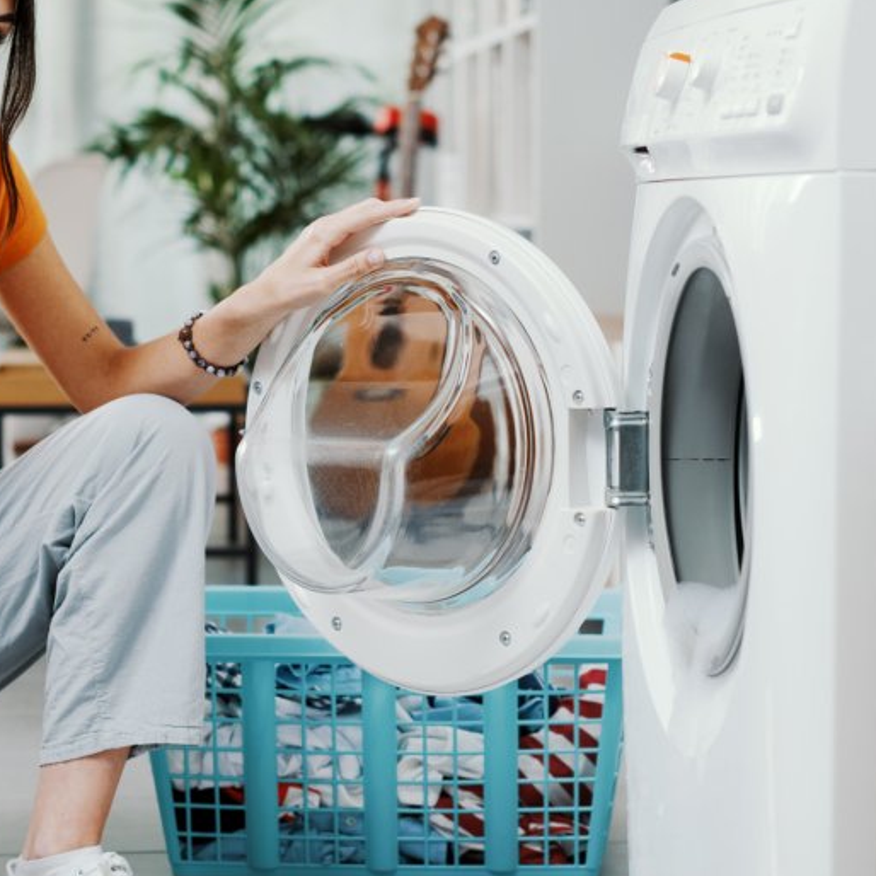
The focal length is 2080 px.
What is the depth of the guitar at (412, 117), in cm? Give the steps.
Edges: (421, 19), (397, 198)
True span ~ 36.7 cm
Apparent span = sqrt((421 - 397)**2 + (198 - 19)**2) = 181 px
Depth = focal length * true span / apparent span = 2080 * 36.7 / 181 = 421.7 cm
